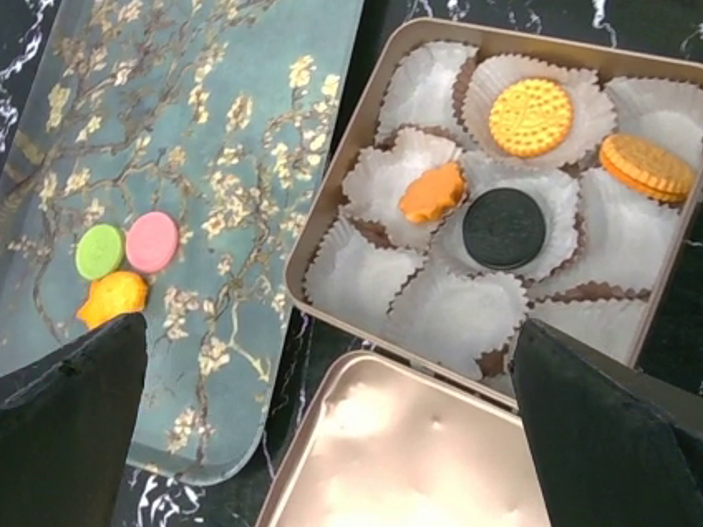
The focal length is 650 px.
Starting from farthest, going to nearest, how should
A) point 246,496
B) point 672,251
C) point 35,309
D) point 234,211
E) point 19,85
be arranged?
point 19,85
point 35,309
point 234,211
point 246,496
point 672,251

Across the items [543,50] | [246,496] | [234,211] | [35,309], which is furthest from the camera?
[35,309]

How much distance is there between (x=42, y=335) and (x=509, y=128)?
0.37 metres

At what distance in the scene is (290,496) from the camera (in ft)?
1.27

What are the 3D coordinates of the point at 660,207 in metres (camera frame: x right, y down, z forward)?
(0.152, -0.028, 0.324)

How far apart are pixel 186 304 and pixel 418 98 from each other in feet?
0.68

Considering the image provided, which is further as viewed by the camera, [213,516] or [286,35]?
[286,35]

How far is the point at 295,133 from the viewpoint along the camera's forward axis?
44.9cm

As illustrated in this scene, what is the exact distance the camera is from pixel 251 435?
1.329 feet

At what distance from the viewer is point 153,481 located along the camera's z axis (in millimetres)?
428

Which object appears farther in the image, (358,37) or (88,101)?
(88,101)

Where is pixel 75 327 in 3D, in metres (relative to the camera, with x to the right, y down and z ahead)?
(-0.207, 0.048, 0.480)

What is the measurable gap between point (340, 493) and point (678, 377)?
19.2cm

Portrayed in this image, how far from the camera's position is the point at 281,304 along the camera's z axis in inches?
16.56

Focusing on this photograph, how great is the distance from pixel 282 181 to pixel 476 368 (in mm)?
190

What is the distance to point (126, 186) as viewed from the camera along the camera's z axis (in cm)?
49.6

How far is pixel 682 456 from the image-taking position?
3.10 inches

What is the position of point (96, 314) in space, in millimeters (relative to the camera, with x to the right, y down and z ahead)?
(-182, 36, 458)

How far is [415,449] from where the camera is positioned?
367 mm

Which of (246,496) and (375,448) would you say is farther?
(246,496)

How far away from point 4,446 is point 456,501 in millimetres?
304

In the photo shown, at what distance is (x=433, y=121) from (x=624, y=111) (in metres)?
0.10

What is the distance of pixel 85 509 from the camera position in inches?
4.48
